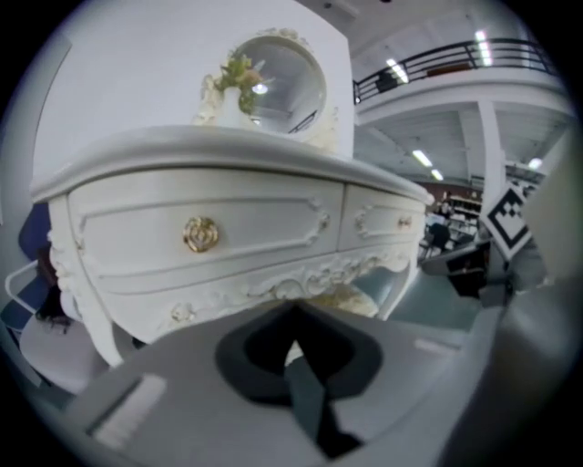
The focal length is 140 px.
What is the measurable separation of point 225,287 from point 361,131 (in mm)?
3834

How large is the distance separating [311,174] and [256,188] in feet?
0.243

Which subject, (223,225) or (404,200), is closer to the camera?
(223,225)

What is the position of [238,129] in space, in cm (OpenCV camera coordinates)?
(-5.0, -9.4, 10.1)

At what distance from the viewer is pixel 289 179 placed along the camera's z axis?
15.5 centimetres

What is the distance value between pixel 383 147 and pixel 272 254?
15.412ft

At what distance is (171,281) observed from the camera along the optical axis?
0.112 m

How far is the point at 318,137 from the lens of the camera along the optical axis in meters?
0.540

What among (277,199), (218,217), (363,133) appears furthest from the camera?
(363,133)

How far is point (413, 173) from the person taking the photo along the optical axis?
4698mm

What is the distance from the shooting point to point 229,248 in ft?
0.457

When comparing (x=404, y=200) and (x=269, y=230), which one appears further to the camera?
(x=404, y=200)

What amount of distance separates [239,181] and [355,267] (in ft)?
0.843

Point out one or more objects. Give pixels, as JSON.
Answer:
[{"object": "cushion", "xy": [351, 296]}]

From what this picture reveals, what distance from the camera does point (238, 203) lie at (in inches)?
5.20

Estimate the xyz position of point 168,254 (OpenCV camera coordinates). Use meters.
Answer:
(-0.120, 0.020, 0.105)

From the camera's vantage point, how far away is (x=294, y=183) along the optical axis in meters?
0.161

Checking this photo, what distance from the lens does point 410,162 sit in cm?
370.3
